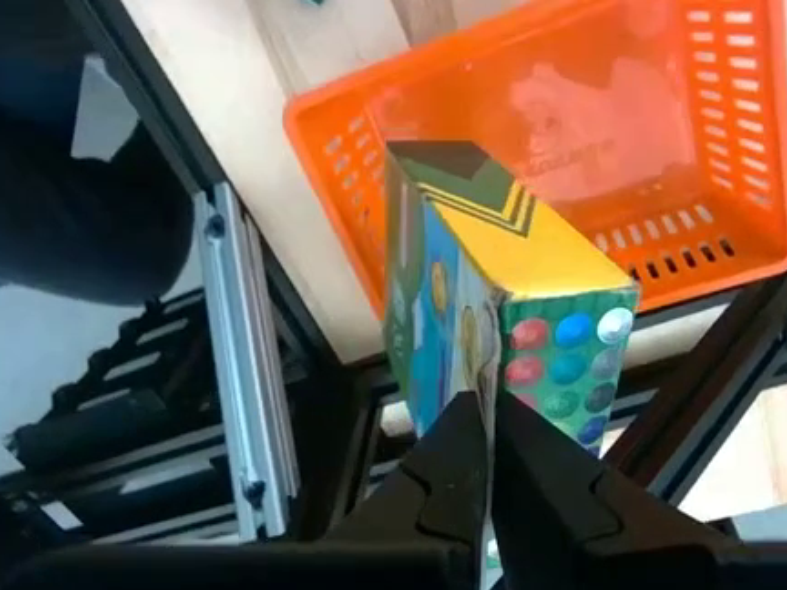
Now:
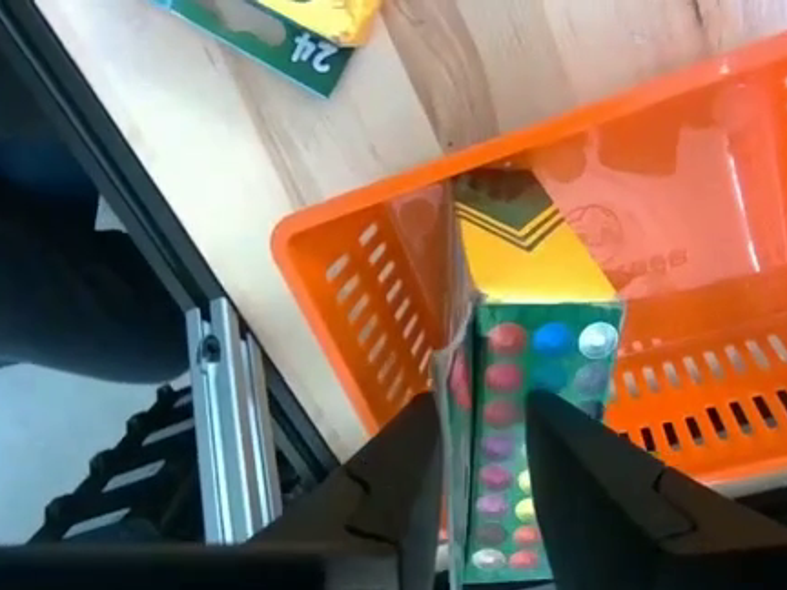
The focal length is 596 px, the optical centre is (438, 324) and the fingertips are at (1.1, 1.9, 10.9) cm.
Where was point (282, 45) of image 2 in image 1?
out of view
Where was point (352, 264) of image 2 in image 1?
[344, 145]
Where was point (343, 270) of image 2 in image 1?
[338, 148]
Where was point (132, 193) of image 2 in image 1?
[145, 83]
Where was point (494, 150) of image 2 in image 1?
[453, 51]
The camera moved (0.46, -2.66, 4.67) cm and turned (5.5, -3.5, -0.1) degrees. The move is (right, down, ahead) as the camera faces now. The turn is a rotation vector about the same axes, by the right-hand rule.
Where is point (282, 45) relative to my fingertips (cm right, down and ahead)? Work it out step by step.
Same point in image 1: out of view, so can't triangulate
Estimated depth ≈ 17.8 cm
Right of the camera = (x - centre x) × depth / focal length = (282 - 438) × 17.8 / 596 = -4.7 cm
Down from the camera = (y - centre y) × depth / focal length = (45 - 324) × 17.8 / 596 = -8.3 cm
Offset = (right, down, depth) - fingertips = (-4.7, -8.3, 17.8) - (1.1, 1.9, 10.9) = (-5.8, -10.2, 6.9) cm
Between the fingers? no
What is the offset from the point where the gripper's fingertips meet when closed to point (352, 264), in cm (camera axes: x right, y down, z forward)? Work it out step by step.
Same point in image 1: (344, 145)
Lens distortion: small
Corrected for the turn = (344, 145) rotated by (-5.5, 3.5, 0.1) degrees = (383, 207)
Shift in y = 207 - 264 = -57 px
Pixels from centre = 207 - 324 = -117 px
Depth = (focal length × move down - pixels from centre × move ahead) / shift = (596 × (-2.66) - (-117) × 4.67) / (-57) = (-1585.36 - (-546.39)) / (-57) = -1038.97 / (-57) = 18.2 cm
Right of the camera = (x - centre x) × depth / focal length = (352 - 438) × 18.2 / 596 = -2.6 cm
Down from the camera = (y - centre y) × depth / focal length = (264 - 324) × 18.2 / 596 = -1.8 cm
Offset = (right, down, depth) - fingertips = (-2.6, -1.8, 18.2) - (1.1, 1.9, 10.9) = (-3.7, -3.7, 7.3) cm
Between the fingers? no
